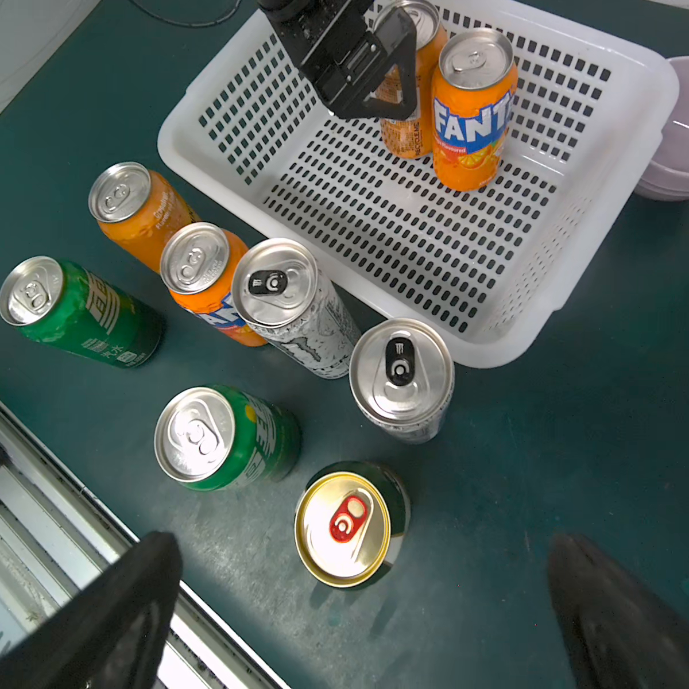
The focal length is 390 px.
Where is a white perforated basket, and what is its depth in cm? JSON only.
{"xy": [476, 262], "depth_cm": 37.0}
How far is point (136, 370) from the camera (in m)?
0.398
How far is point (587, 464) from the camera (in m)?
0.308
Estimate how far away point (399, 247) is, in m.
0.394
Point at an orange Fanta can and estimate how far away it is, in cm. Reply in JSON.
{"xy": [476, 75], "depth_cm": 28.6}
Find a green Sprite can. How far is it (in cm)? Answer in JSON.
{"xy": [63, 307], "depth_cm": 29.6}
